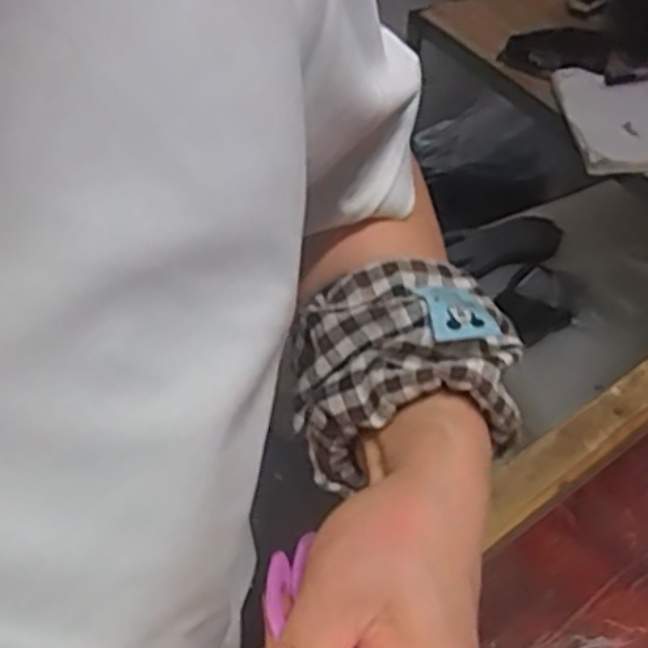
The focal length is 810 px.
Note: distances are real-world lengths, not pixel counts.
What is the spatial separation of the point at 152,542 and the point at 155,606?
1.9 cm

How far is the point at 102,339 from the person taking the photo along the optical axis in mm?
193

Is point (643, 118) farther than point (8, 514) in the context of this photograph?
Yes

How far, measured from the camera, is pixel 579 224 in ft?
5.863

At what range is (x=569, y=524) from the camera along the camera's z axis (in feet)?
1.496

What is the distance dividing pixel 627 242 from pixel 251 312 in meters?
1.623

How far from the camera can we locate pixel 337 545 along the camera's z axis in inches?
9.80

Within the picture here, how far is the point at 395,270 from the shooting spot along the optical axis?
32.2 centimetres

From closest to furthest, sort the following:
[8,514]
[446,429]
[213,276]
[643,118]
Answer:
[8,514] → [213,276] → [446,429] → [643,118]

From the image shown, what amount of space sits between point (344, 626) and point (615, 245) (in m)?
1.619

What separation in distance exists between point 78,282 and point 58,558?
6.6 centimetres

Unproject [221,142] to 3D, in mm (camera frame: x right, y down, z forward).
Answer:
(-24, -40, 199)

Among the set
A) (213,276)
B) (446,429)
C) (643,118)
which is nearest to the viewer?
(213,276)

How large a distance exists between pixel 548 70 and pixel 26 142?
1.171 m

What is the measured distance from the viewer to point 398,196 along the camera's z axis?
0.341 metres

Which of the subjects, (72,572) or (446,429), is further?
(446,429)

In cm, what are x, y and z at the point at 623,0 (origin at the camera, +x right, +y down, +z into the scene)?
(45.9, -47.9, 135.2)

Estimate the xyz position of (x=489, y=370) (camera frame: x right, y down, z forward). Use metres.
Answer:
(0.059, 0.018, 0.290)

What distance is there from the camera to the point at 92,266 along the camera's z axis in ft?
0.620

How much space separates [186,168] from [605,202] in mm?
1687

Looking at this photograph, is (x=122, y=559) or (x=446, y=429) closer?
(x=122, y=559)

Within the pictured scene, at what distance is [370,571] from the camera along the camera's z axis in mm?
243

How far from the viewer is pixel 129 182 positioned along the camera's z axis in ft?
0.619
